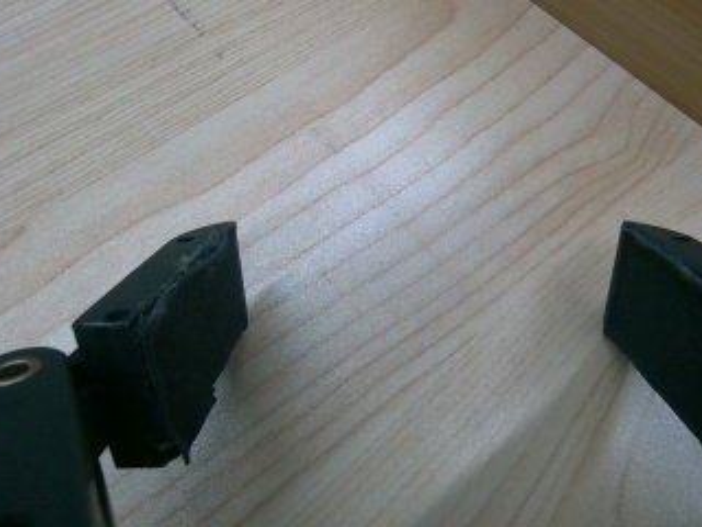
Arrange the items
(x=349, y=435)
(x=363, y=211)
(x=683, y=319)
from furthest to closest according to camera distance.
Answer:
(x=363, y=211)
(x=349, y=435)
(x=683, y=319)

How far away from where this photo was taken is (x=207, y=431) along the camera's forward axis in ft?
0.309

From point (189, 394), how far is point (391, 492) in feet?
0.134

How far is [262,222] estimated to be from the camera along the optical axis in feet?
0.368

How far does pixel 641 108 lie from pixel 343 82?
0.260 ft

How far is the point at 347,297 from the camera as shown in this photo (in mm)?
103

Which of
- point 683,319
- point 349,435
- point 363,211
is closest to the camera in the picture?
point 683,319

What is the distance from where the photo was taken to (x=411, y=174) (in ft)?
0.377

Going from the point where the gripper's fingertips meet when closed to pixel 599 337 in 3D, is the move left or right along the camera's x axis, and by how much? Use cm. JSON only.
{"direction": "right", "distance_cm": 3.2}

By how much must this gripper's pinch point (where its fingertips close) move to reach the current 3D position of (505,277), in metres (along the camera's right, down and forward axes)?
(0.014, 0.001, -0.008)

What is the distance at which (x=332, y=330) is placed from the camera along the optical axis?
10.1cm

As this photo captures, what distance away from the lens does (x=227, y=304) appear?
0.286 ft

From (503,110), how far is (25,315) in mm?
120

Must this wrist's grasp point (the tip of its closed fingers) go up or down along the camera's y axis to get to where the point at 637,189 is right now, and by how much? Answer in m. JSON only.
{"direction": "up", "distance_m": 0.020}

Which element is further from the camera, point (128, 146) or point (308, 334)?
point (128, 146)

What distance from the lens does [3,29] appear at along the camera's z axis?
0.145 meters

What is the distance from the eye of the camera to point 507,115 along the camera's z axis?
120 millimetres

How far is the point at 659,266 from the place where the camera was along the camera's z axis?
0.072 metres

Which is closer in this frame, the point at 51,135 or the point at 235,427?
the point at 235,427

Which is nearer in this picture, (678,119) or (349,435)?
(349,435)

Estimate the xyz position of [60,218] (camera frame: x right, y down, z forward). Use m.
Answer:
(-0.067, -0.010, 0.116)

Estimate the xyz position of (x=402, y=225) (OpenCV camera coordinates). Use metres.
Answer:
(0.012, -0.009, 0.109)

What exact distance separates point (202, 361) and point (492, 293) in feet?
0.195

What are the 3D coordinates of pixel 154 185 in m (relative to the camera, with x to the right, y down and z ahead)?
(-0.047, -0.019, 0.119)

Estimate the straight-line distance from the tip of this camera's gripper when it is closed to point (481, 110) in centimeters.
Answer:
4.5

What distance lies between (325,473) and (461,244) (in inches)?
2.17

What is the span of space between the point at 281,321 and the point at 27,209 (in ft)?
0.222
